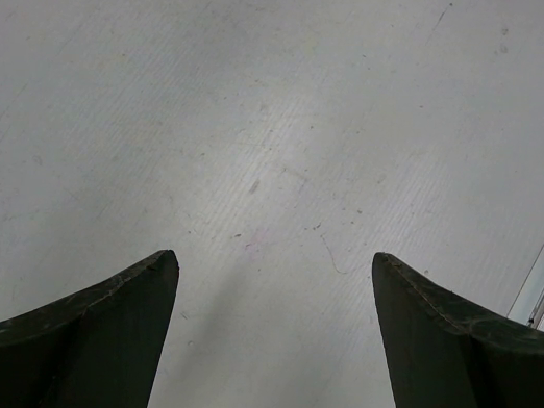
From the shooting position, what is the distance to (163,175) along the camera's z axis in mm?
295

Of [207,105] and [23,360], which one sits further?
[207,105]

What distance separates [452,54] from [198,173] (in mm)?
218

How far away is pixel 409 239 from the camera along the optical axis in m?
0.296

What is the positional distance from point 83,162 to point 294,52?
0.173 metres

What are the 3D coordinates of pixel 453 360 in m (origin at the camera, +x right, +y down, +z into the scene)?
(0.034, 0.029, 0.074)

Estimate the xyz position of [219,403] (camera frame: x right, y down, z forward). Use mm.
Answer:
(-36, 136, 275)

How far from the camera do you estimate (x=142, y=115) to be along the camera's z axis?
30.0 centimetres

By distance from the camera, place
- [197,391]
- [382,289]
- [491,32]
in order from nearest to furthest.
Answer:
[382,289]
[197,391]
[491,32]

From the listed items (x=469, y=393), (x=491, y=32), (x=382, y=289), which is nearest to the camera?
(x=469, y=393)

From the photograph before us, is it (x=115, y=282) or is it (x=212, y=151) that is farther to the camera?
(x=212, y=151)

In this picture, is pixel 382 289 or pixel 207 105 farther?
pixel 207 105

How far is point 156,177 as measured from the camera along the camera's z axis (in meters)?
0.294

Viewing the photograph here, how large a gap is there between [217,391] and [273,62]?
0.786ft

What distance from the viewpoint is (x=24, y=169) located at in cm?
29.2

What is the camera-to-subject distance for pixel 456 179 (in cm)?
30.4

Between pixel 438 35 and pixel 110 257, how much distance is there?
29.7cm

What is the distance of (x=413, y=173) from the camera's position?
302 millimetres

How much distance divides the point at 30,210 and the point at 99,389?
236mm

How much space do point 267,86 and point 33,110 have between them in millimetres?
168

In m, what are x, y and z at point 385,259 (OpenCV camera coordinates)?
(0.038, 0.019, 0.134)

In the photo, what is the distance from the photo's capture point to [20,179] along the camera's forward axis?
0.955 ft

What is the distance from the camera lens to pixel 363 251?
0.961 ft
